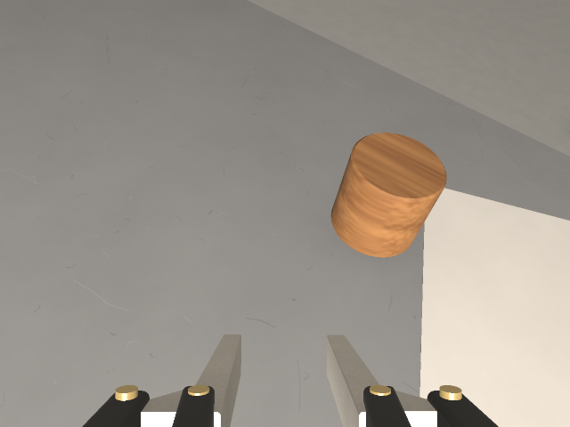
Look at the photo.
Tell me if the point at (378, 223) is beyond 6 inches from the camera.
yes
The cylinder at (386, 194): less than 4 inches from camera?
no
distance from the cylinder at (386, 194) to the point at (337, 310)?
2.7 inches
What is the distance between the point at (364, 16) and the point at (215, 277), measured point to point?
81.5 inches
